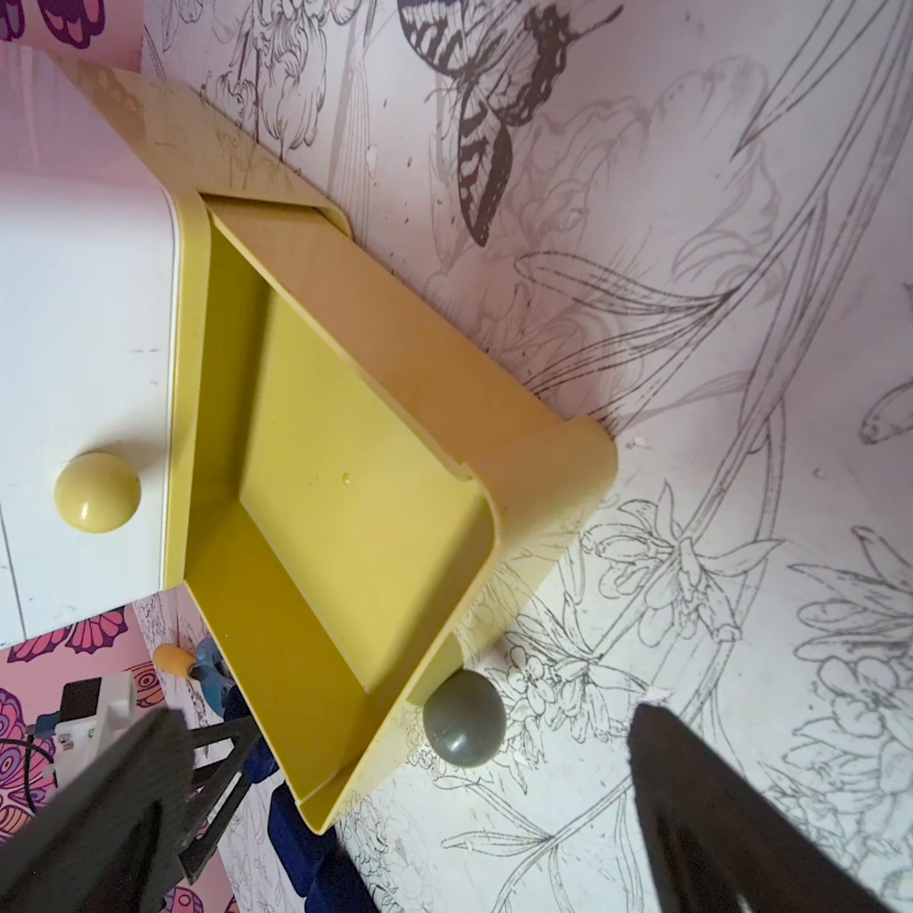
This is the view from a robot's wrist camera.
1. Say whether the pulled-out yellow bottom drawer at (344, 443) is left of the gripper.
Yes
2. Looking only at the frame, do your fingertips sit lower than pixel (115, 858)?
No
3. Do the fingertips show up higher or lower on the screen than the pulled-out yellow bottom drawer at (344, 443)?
Lower
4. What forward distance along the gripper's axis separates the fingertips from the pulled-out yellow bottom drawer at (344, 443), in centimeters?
15.3 centimeters
